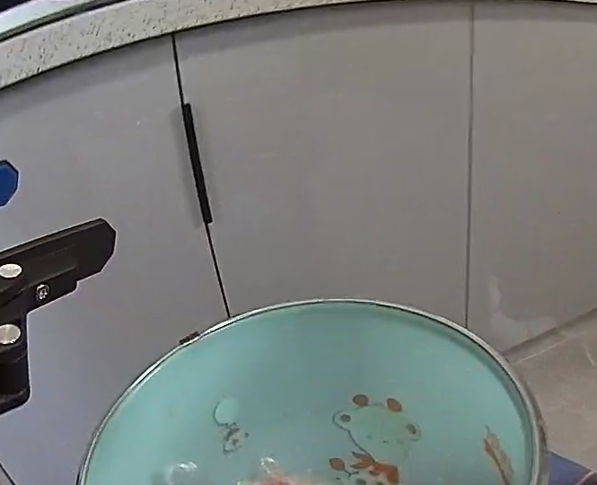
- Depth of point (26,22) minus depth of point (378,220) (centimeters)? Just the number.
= -17.4
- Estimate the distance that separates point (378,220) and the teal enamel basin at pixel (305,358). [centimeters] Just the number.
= 46.6
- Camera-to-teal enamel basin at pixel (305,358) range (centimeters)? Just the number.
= 34.3
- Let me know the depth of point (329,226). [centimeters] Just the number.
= 75.6
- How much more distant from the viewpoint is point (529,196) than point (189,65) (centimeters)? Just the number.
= 28.0
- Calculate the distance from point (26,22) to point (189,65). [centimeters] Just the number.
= 24.9
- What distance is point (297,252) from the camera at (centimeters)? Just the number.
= 75.2
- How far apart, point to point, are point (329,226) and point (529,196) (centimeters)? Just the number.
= 36.7
